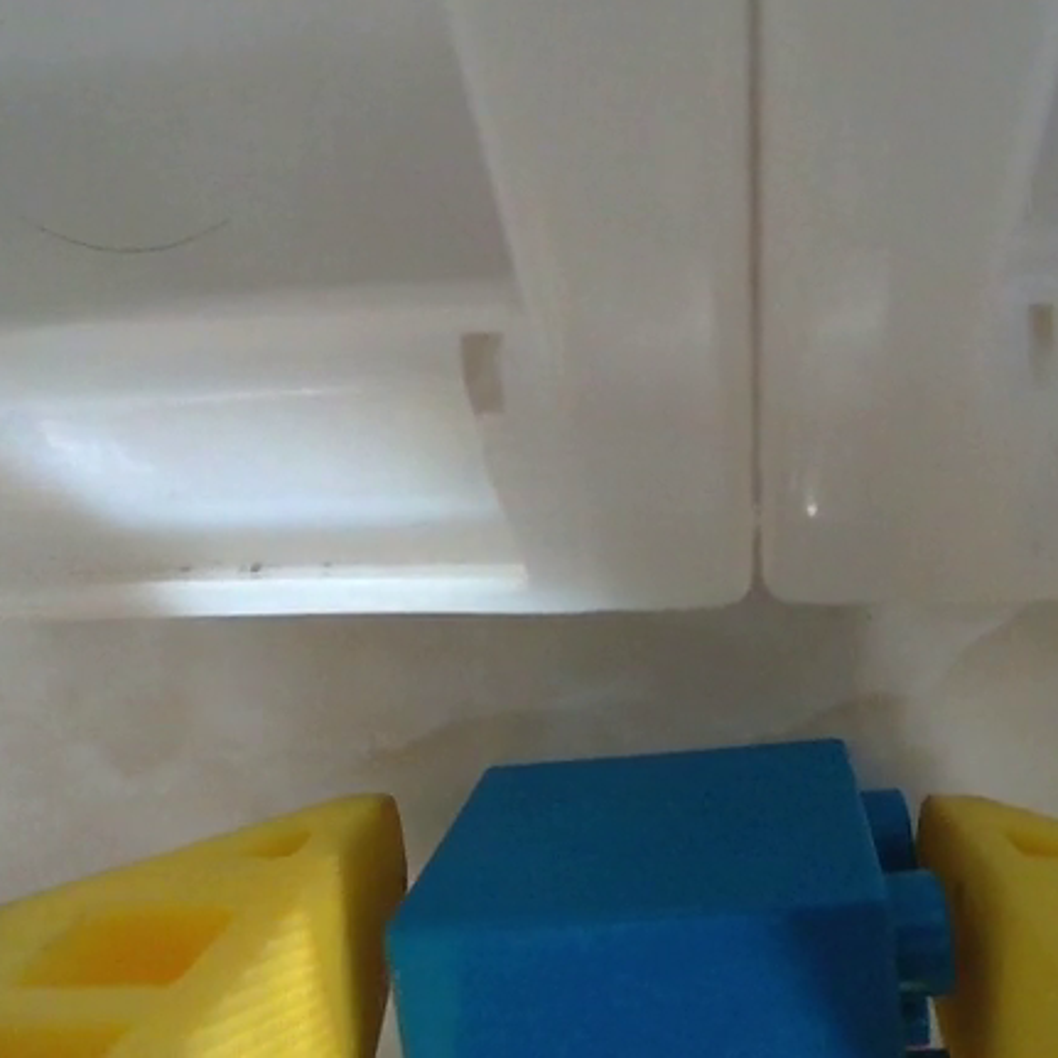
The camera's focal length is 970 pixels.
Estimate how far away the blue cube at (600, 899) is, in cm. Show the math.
Physical size ~ 4.0 cm
Edge pixels: (406, 899), (911, 899)
Size in pixels = 911 - 406 = 505 px
Depth = focal length * physical size / size in pixels = 970 * 4.0 / 505 = 7.7 cm
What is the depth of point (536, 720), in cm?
10.3
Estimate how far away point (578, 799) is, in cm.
9.2
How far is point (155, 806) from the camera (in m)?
0.108
